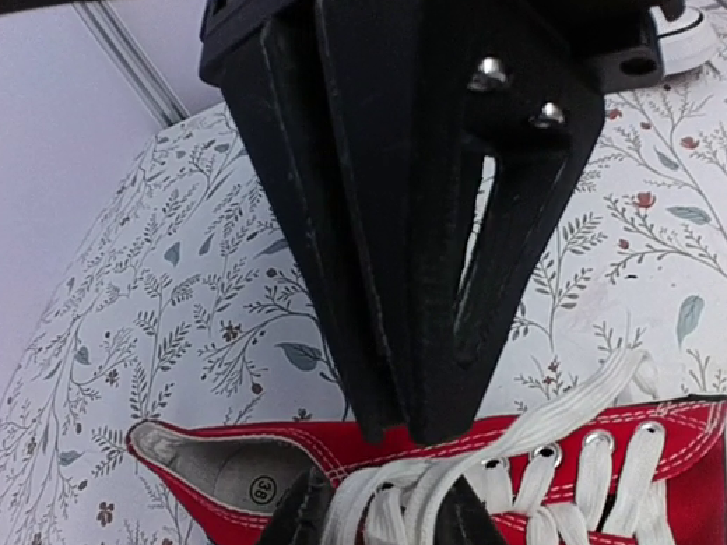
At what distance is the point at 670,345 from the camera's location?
169 millimetres

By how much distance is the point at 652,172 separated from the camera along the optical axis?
0.225m

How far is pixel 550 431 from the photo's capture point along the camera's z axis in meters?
0.122

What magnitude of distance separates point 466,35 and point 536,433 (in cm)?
10.6

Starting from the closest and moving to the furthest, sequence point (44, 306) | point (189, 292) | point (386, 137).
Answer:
point (386, 137), point (189, 292), point (44, 306)

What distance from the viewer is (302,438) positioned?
0.149m

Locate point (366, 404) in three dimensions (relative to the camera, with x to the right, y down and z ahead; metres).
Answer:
(0.001, 0.024, 0.085)

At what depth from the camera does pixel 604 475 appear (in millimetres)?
112

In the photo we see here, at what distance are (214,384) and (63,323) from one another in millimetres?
243

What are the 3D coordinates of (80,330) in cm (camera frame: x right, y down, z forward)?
(-25.4, 5.4, 37.6)

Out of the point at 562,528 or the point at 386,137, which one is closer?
the point at 386,137

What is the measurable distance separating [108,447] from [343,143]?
29.3cm

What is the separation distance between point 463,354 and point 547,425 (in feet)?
0.187

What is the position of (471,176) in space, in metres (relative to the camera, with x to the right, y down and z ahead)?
(0.023, -0.020, 0.097)

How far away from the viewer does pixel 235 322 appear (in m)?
0.293

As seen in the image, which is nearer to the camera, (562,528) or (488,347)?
(488,347)

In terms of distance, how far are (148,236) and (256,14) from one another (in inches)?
15.42

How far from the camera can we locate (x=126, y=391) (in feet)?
0.972

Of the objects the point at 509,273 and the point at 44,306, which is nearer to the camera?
the point at 509,273

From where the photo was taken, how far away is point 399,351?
0.247 ft

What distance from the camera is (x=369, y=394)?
0.276 ft

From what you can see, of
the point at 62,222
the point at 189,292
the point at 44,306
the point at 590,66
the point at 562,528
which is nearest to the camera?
the point at 590,66

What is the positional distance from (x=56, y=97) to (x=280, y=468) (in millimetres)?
540
